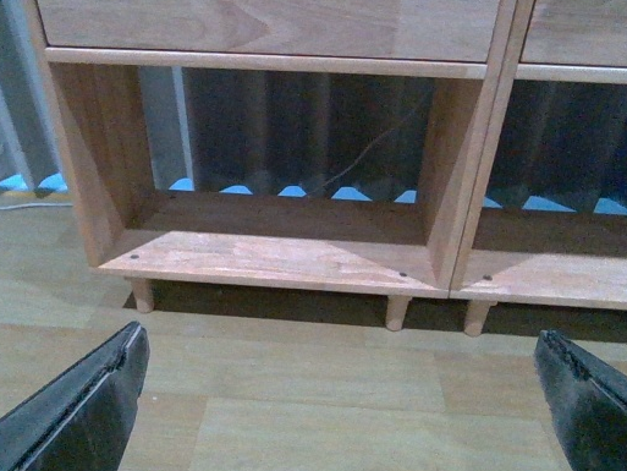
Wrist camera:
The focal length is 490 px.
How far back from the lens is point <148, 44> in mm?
589 mm.
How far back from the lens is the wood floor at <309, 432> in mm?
685 mm.
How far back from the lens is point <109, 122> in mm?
769 mm.
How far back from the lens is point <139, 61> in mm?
593 mm.
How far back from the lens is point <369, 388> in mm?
758 mm.
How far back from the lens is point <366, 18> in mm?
563 mm.
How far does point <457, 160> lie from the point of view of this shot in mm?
702 mm.
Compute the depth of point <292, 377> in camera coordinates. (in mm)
769 mm.
